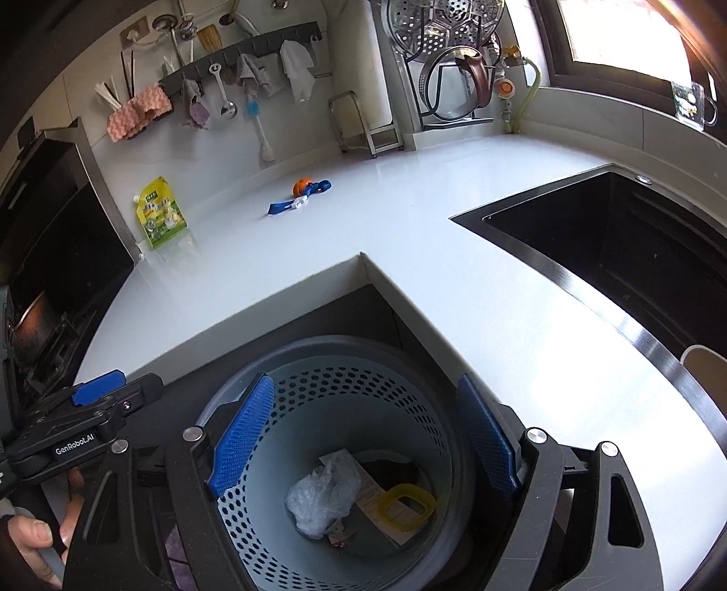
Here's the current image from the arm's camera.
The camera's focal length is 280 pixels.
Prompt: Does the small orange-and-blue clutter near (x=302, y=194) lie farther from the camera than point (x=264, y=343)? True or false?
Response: True

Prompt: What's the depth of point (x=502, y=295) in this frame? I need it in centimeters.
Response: Roughly 17.0 cm

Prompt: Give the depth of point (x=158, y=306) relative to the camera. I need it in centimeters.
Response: Roughly 31.3 cm

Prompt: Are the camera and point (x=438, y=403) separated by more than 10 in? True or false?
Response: False

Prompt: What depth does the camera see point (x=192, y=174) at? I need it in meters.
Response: Roughly 0.590 m

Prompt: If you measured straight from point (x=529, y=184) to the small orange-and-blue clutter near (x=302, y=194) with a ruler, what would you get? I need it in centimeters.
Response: Roughly 35.7 cm

